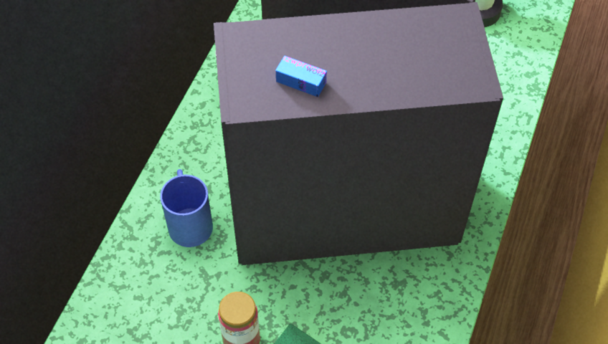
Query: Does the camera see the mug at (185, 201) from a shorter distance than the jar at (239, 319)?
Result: no
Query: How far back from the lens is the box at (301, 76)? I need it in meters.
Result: Its depth is about 1.32 m.
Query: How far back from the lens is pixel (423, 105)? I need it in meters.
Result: About 1.32 m from the camera.
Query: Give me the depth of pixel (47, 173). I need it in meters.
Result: It's 1.76 m away.
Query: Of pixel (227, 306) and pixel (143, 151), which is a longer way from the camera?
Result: Farther: pixel (143, 151)
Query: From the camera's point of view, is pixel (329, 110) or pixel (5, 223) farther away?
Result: I'd go with pixel (5, 223).
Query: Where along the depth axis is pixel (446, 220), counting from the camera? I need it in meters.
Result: I'd estimate 1.61 m.
